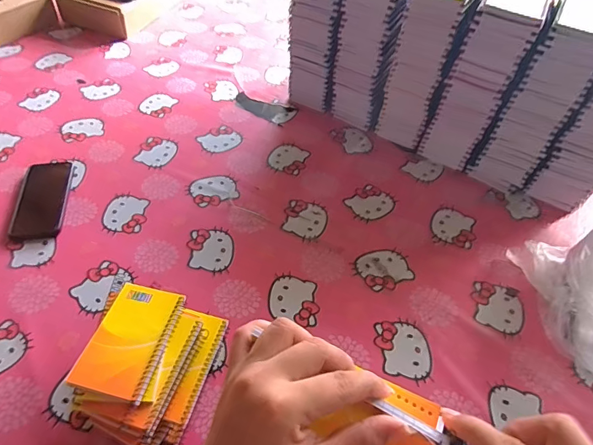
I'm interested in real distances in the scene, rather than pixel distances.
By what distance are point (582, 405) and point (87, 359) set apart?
60.2 cm

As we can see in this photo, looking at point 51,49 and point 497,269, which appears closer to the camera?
point 497,269

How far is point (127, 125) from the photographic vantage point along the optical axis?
83.2 centimetres

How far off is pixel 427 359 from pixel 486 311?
130 millimetres

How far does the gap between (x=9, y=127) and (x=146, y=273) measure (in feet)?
1.55

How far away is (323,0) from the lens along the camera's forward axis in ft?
2.43

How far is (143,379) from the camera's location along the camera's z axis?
1.410 feet

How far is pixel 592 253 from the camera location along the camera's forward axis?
0.58 m

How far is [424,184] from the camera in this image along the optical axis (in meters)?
0.79

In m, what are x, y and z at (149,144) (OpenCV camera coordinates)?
(-0.290, -0.152, 0.801)

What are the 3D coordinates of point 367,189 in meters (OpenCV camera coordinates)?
(0.130, -0.060, 0.766)

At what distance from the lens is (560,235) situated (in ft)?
2.39

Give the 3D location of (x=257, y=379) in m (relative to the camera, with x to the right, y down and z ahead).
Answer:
(-0.022, 0.086, 0.223)

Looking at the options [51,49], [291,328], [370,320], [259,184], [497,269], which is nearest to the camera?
[291,328]

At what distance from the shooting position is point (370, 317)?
594mm

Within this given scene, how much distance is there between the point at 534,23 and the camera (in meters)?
0.61

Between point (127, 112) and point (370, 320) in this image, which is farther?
point (127, 112)

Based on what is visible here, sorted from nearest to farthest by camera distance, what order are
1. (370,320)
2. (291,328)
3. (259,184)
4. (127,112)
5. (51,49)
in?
(291,328) < (370,320) < (259,184) < (127,112) < (51,49)

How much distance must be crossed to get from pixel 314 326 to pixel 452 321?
0.20m

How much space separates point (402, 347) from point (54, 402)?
17.71 inches

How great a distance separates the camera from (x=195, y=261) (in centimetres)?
63.3

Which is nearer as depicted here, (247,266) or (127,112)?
(247,266)

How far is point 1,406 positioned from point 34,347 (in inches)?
3.05
